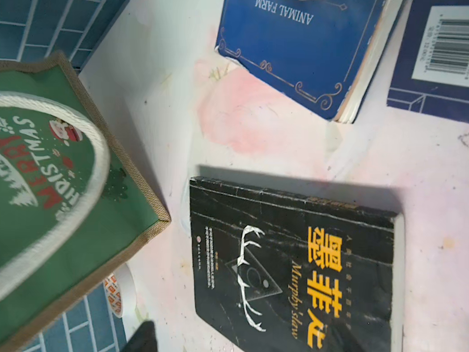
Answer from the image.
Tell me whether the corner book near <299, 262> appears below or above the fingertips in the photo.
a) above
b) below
a)
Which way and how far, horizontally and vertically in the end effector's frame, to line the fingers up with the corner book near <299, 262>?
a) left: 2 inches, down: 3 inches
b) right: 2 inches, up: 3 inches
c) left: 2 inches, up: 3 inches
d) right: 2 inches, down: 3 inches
d)
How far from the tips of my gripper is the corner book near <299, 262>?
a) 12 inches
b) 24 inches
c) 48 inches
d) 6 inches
d)
